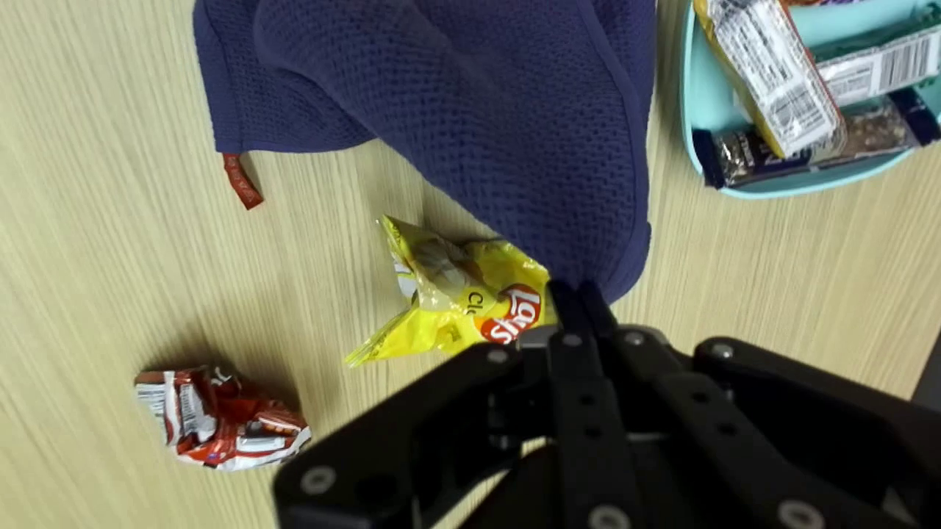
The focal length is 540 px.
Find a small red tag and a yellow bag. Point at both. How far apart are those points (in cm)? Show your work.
Small red tag: pixel (243, 186), depth ≈ 36.5 cm
Yellow bag: pixel (472, 285), depth ≈ 35.1 cm
Difference across the image ≈ 16.8 cm
Depth difference = 36.5 − 35.1 = 1.4 cm
Distance = √(difference across the image² + depth difference²) = √(16.8² + 1.4²) = 16.9 cm
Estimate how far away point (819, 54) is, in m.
0.355
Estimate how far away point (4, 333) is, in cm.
42.2
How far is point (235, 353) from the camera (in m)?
0.445
